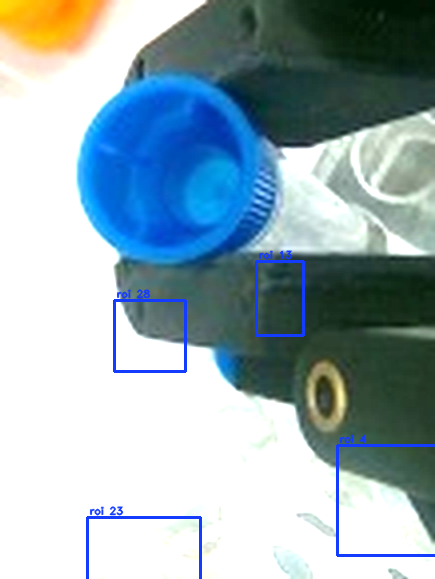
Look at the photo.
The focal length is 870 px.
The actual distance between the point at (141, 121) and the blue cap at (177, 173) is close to 0.012 m.
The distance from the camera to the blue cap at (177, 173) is 0.104 m.
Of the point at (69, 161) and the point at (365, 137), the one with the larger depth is the point at (69, 161).
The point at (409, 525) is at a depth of 0.184 m.
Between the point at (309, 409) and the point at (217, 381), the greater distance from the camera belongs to the point at (217, 381).
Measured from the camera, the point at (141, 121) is 0.094 m away.
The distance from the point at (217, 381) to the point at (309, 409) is 0.122 m.
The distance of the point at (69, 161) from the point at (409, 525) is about 0.166 m.
